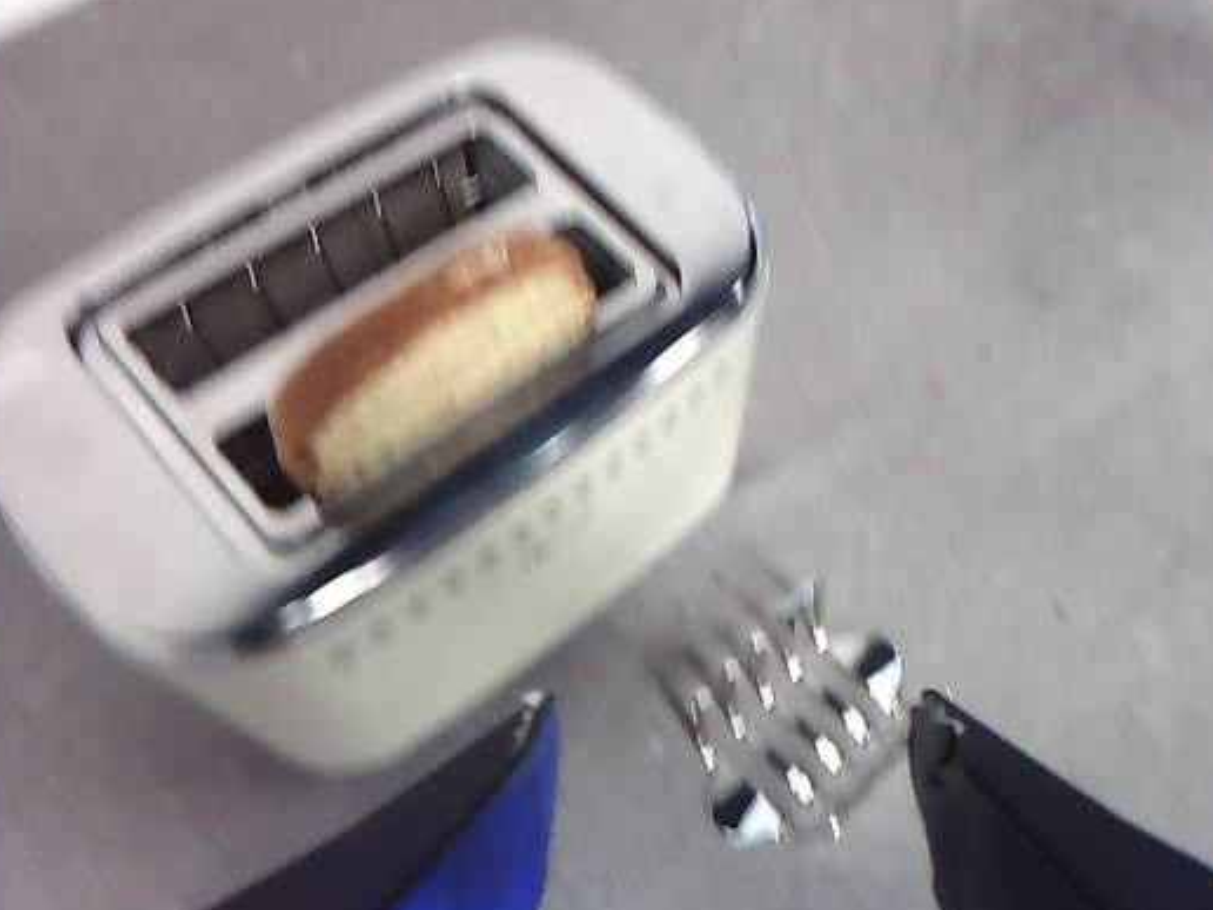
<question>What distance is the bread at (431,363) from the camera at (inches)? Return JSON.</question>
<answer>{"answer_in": 12.1}</answer>
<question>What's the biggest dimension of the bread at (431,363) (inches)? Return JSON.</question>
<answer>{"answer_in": 4.2}</answer>
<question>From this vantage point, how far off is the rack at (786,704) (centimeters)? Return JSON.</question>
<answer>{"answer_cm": 49.1}</answer>
